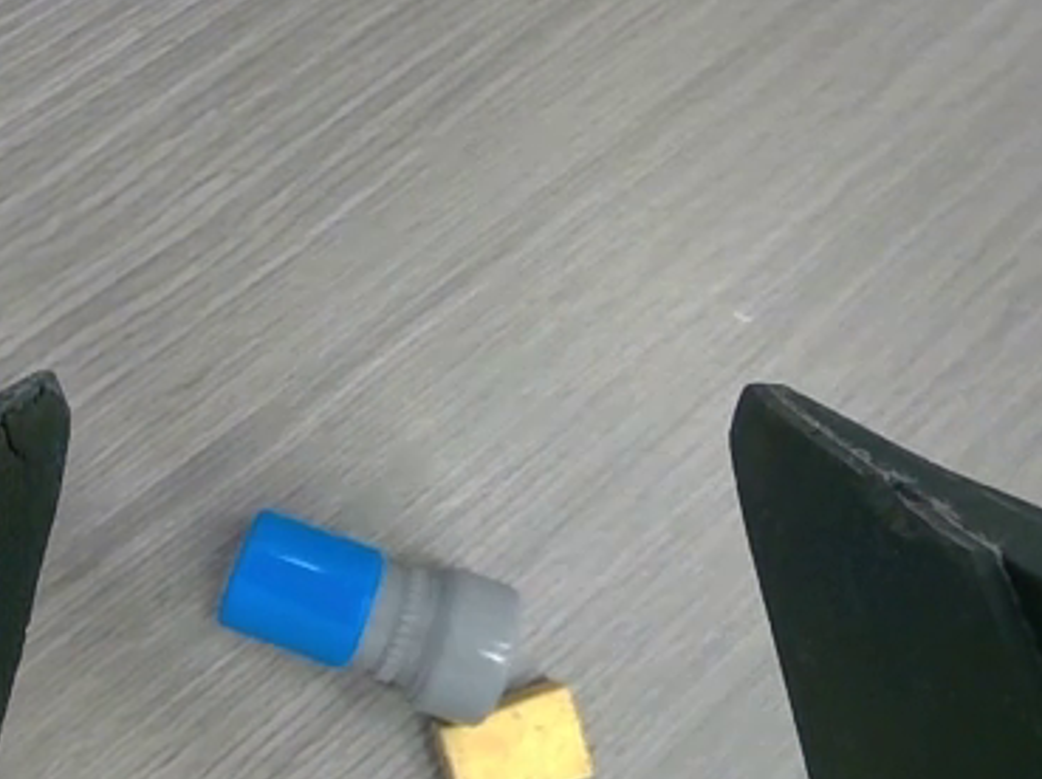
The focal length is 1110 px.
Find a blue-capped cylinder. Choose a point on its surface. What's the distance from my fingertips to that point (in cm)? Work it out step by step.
Where the fingertips would meet: pixel (409, 401), depth ~ 14.9 cm
Blue-capped cylinder: pixel (368, 608), depth ~ 24.0 cm
Forward = object depth - fingertip depth = 24.0 - 14.9 = 9.1 cm
Right of the fingertips ~ -1.1 cm
Down from the fingertips ~ 5.6 cm
Straight-line distance = sqrt(forward**2 + right**2 + down**2) = sqrt(9.1**2 + (-1.1)**2 + 5.6**2) = 10.7 cm
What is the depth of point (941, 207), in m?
0.325
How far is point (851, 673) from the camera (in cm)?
11.1
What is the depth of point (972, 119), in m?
0.334
